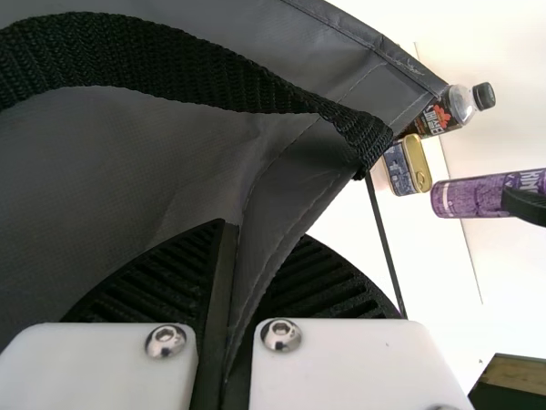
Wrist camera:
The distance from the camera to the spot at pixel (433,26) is 69.3 centimeters.
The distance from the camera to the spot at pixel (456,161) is 72.5 centimeters.
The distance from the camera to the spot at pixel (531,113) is 62.0 centimeters.
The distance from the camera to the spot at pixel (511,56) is 62.8 centimeters.
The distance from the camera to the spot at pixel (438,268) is 64.2 centimeters.
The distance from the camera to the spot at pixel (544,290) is 65.7 centimeters.
